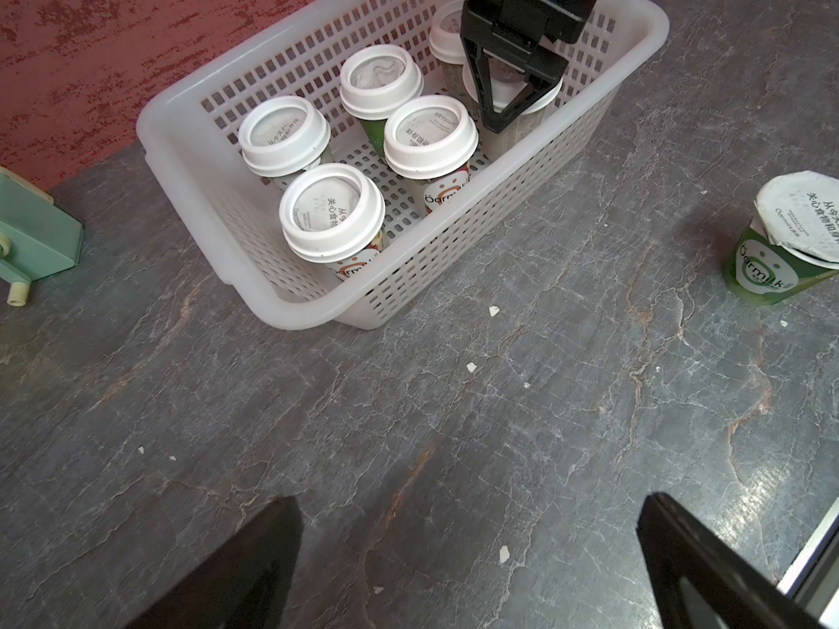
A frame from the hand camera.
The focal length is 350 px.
1. Give the fingertip-relative position of the pale basket at (189, 179), gripper frame. (in centimeters) Return JSON. Positive means right and up and forward.
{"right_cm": -19, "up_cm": 5, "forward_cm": 19}
